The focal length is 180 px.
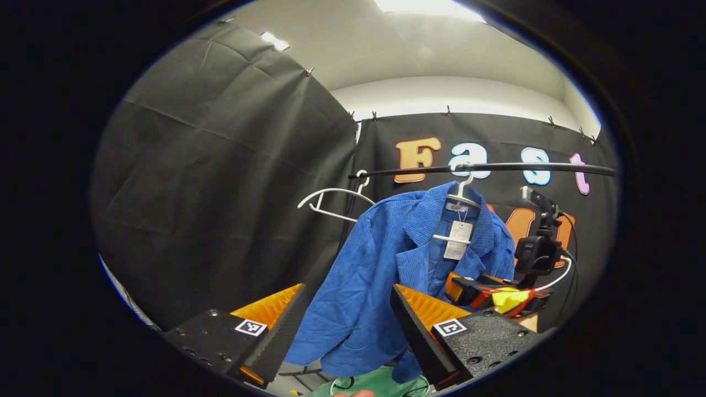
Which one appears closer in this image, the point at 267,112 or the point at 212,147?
the point at 212,147

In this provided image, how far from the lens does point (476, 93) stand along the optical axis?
1101 mm

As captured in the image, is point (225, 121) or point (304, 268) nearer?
point (225, 121)

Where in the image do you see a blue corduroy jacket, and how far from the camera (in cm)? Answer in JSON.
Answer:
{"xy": [381, 275], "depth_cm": 28.4}

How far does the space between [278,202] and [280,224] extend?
0.360 feet

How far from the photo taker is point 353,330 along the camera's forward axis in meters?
0.26

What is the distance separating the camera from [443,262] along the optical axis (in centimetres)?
30.8

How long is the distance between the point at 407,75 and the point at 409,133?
5.260 feet

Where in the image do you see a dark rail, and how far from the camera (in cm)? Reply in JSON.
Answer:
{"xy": [485, 168], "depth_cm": 28.2}

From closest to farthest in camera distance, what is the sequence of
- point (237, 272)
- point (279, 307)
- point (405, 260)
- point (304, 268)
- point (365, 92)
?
point (279, 307) < point (405, 260) < point (237, 272) < point (304, 268) < point (365, 92)

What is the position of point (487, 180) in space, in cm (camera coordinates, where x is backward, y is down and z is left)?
(-66.9, -11.4, -66.0)

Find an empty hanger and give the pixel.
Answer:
[331, 201]

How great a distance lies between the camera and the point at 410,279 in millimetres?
246

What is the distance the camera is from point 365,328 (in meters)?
0.26

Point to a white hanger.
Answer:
(461,198)

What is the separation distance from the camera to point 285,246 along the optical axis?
0.73 m

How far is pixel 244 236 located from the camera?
0.56 m

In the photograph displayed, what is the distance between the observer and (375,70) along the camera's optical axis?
5.559 ft

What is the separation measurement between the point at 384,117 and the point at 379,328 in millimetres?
1311

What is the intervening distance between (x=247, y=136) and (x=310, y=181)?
402mm

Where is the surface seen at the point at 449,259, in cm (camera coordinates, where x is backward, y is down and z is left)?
(-30.3, 13.7, -19.9)
